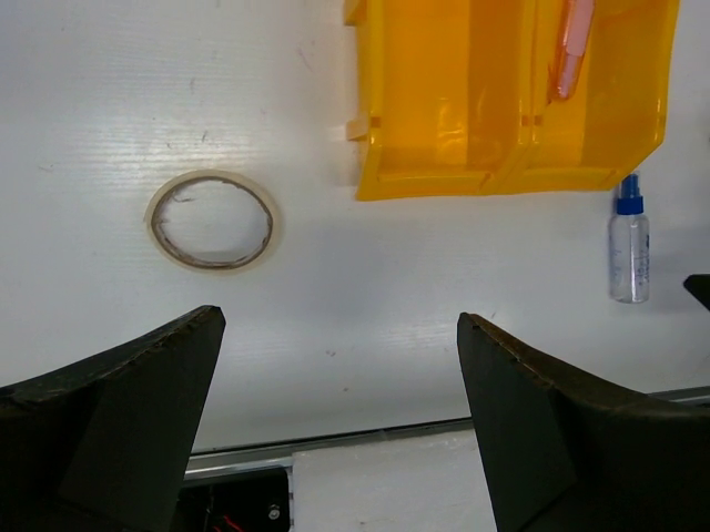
Checking pixel <596, 450> against pixel <149, 144>, the one with less depth is pixel <596, 450>.
The Euclidean distance from pixel <596, 450> to pixel <661, 284> measures 50.4 centimeters.
The camera is separated from pixel <595, 350> by 46.8 centimeters.
The range from the camera to pixel <649, 105> is 34.2 centimeters.
Pixel <661, 284> lies at roughly 47.0 centimeters from the camera.
Pixel <595, 350> and pixel <216, 270> are 39.9 centimeters apart.
